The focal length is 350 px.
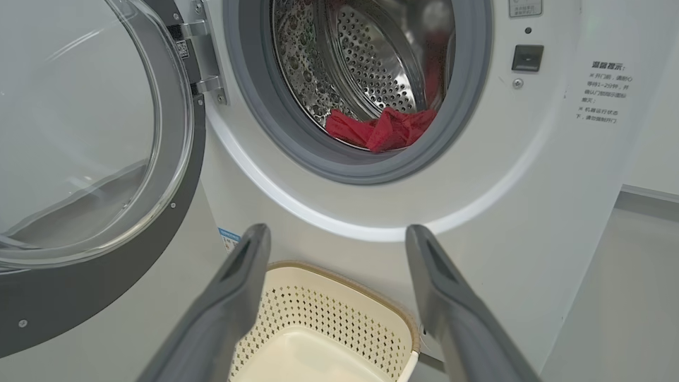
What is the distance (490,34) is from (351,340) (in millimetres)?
439

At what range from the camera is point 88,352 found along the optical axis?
563 millimetres

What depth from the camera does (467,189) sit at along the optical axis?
0.36 meters

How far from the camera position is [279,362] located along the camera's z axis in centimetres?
53.1

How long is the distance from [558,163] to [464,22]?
0.457 ft

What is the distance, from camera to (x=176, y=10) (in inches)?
15.63

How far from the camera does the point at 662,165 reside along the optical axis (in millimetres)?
734

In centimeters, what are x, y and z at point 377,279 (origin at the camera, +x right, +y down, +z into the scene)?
(5.2, 12.0, 47.4)

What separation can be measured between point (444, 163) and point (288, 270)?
29.6cm

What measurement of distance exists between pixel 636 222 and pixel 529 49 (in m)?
0.75

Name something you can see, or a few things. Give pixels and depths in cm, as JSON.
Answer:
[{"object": "cream basket", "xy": [325, 289], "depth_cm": 52.2}, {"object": "washing machine", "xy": [579, 181], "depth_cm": 29.4}]

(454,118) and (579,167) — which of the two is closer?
(579,167)

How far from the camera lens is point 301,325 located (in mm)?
572

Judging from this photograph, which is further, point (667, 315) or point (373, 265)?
point (667, 315)

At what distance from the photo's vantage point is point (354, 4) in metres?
0.66

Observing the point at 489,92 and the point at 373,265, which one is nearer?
the point at 489,92

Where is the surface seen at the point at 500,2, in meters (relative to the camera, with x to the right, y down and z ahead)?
(0.124, -0.145, 0.274)

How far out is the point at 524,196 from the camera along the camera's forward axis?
0.32 meters
